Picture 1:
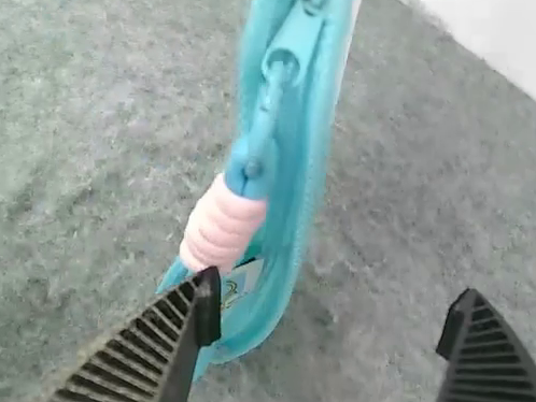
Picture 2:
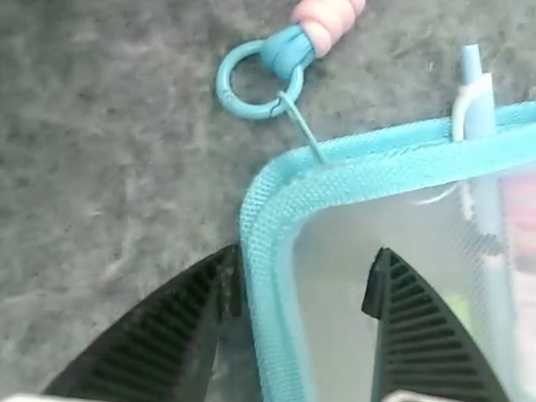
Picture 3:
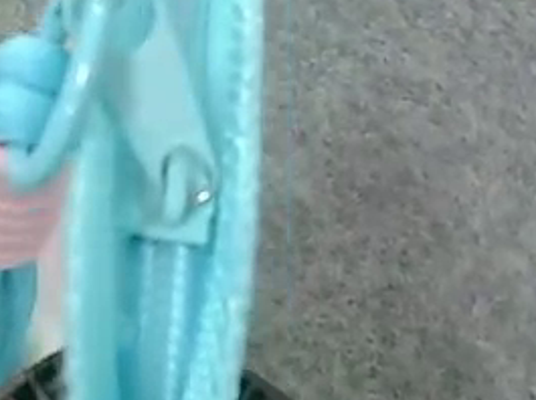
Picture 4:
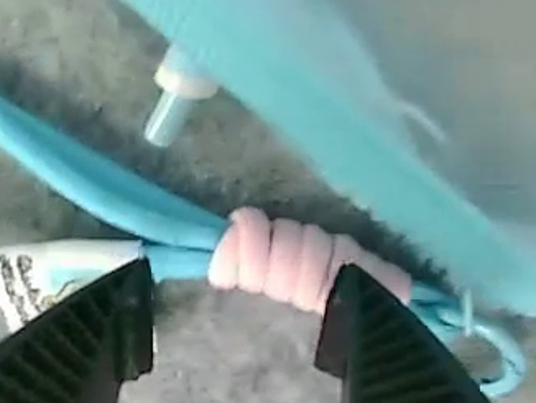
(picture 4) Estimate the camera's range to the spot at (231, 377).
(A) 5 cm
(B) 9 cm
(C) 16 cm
(C) 16 cm
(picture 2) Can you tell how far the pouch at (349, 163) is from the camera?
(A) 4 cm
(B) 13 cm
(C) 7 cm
(B) 13 cm
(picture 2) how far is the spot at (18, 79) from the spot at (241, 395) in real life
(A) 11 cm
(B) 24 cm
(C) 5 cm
(A) 11 cm
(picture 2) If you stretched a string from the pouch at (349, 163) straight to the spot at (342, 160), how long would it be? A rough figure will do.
1 cm
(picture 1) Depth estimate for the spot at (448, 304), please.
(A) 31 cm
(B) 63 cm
(A) 31 cm
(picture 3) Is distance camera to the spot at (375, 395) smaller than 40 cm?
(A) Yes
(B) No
(A) Yes
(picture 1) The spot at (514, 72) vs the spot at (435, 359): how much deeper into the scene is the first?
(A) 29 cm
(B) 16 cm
(B) 16 cm
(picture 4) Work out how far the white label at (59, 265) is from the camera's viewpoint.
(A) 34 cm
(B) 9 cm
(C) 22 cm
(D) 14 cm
(D) 14 cm
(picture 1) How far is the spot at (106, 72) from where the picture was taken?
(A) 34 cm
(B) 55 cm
(A) 34 cm
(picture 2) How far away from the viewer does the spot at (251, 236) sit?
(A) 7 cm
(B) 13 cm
(B) 13 cm
